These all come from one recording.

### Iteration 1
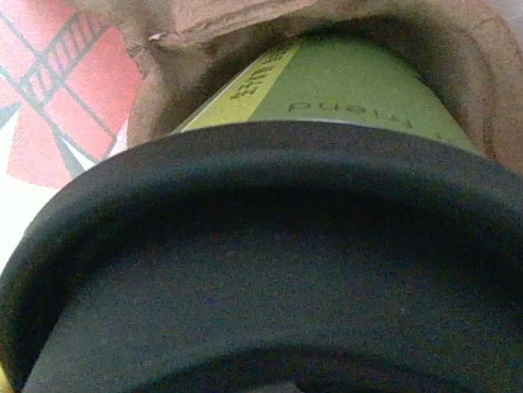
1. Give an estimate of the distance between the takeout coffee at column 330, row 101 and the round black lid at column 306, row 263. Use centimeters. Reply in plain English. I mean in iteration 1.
The distance from the takeout coffee at column 330, row 101 to the round black lid at column 306, row 263 is 3.4 cm.

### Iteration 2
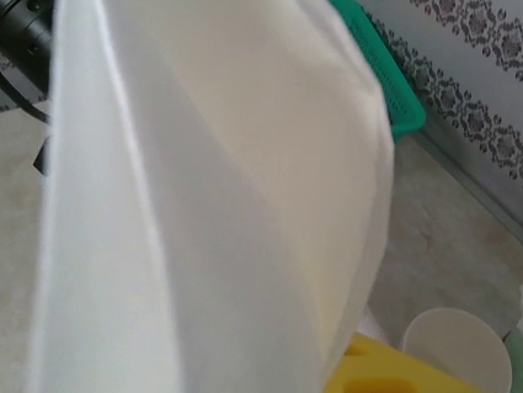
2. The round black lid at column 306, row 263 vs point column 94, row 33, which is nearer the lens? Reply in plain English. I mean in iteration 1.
Of the round black lid at column 306, row 263 and point column 94, row 33, the shallower in depth is the round black lid at column 306, row 263.
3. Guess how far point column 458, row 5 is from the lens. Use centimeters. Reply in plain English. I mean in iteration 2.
From where the picture was taken, point column 458, row 5 is about 63.5 cm away.
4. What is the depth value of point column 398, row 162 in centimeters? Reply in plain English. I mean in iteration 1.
From the look of it, point column 398, row 162 is 5.5 cm from the camera.
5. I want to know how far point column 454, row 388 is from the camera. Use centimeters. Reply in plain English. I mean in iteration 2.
The distance from the camera to point column 454, row 388 is 6.9 cm.
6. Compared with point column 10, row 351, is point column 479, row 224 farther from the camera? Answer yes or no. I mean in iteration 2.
yes
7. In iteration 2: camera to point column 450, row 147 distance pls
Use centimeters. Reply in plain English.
Along the camera's viewing axis, point column 450, row 147 is 75.2 cm out.
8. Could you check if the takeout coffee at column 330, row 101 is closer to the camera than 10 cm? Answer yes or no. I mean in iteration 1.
yes
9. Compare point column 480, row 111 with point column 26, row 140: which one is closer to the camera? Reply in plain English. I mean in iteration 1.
Of point column 480, row 111 and point column 26, row 140, nearest the camera position is point column 480, row 111.
